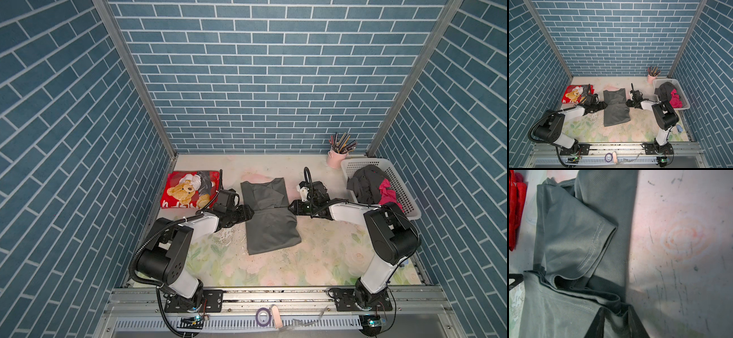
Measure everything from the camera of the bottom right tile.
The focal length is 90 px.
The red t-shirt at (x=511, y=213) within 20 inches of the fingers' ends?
yes

